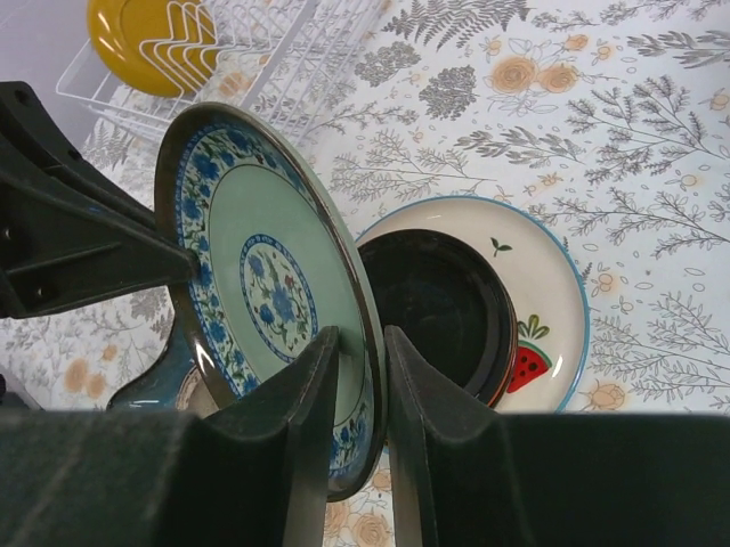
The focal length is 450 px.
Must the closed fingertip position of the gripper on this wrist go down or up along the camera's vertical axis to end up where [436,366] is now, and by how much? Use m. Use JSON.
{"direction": "down", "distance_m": 0.041}

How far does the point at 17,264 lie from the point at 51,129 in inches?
2.68

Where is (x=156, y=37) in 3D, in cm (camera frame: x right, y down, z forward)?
(-25.5, -29.6, 54.2)

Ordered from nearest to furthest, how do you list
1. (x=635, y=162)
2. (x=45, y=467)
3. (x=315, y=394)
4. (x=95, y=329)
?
(x=45, y=467)
(x=315, y=394)
(x=635, y=162)
(x=95, y=329)

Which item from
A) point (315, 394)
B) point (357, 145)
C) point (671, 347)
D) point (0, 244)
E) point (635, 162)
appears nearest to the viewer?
point (315, 394)

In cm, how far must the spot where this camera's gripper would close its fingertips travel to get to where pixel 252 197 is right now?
6.8

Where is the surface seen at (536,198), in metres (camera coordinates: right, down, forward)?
(0.139, -0.065, 0.364)

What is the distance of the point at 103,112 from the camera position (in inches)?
26.91

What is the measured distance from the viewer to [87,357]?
52.4cm

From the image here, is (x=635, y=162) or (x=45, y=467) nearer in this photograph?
(x=45, y=467)

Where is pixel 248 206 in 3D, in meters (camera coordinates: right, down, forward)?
(-0.046, -0.028, 0.175)

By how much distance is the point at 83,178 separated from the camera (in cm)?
21.0

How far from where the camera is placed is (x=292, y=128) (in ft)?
1.654

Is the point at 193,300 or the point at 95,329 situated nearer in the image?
the point at 193,300

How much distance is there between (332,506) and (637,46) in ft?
1.484

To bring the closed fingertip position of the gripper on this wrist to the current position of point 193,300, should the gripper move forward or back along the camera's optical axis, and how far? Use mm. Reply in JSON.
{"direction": "forward", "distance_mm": 72}

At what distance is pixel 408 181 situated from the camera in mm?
419

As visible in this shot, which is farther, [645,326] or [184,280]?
[645,326]

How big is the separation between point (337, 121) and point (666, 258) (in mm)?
333

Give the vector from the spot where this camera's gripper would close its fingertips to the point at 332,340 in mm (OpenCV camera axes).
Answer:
(-8, -1, -20)

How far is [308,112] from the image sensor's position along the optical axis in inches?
19.76

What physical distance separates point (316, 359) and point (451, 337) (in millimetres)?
213

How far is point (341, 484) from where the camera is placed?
0.153m

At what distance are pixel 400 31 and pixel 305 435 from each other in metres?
0.504

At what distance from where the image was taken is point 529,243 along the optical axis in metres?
0.331

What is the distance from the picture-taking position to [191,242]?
0.212m

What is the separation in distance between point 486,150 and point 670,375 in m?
0.226
